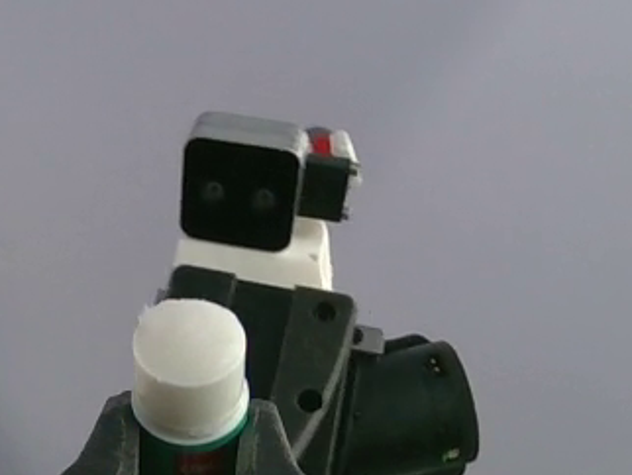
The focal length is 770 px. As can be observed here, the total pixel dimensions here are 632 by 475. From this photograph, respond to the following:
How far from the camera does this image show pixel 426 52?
0.805m

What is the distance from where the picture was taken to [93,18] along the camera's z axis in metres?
0.812

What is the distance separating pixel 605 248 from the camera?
80.7 cm

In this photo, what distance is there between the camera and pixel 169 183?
32.13 inches

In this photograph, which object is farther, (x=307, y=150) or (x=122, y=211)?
(x=122, y=211)

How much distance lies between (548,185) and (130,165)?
430 millimetres

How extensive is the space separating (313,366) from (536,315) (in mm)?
621

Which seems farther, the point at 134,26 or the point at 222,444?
the point at 134,26

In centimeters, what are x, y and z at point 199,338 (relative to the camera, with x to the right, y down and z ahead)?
(-1.8, 1.5, 11.6)

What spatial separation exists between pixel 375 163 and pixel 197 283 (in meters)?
0.579

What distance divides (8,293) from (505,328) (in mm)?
536

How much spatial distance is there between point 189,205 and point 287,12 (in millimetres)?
575

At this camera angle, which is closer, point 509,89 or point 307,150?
point 307,150

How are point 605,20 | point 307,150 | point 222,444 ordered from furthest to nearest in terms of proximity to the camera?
1. point 605,20
2. point 307,150
3. point 222,444

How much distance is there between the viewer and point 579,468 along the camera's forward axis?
815 millimetres

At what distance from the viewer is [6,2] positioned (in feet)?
2.670

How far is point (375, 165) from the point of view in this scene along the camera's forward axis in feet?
2.658

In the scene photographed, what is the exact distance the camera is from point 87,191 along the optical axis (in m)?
0.818

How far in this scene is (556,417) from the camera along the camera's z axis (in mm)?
814

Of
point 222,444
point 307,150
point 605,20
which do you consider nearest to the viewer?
point 222,444

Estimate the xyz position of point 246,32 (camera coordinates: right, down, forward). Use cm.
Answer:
(-7.3, -20.8, 80.9)

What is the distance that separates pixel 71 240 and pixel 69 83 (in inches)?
6.55

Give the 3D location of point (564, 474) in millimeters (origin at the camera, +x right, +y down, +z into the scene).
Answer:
(260, 249, 816)
